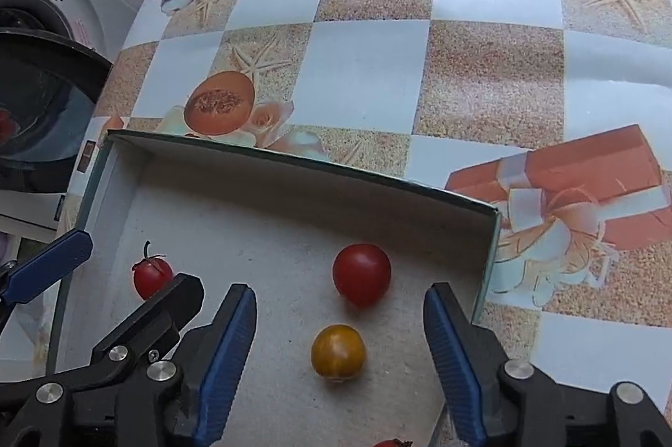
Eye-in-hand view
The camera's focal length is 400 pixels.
> Which one is closer up, the stemmed red tomato seen at (x=151, y=274) or the yellow tomato seen at (x=339, y=351)?
a: the stemmed red tomato
b: the yellow tomato
b: the yellow tomato
> How wide does the yellow tomato seen at (x=339, y=351) measure?
a: 20 mm
b: 50 mm
c: 80 mm
d: 32 mm
a: 20 mm
> Compute the norm of the vector from the stemmed red tomato seen at (x=151, y=274) to the shallow cardboard box seen at (x=282, y=166).
a: 90 mm
b: 45 mm
a: 90 mm
> Checking: how far is the shallow cardboard box seen at (x=282, y=166) from my camera right now?
a: 74 mm
b: 736 mm
c: 343 mm
d: 160 mm
d: 160 mm
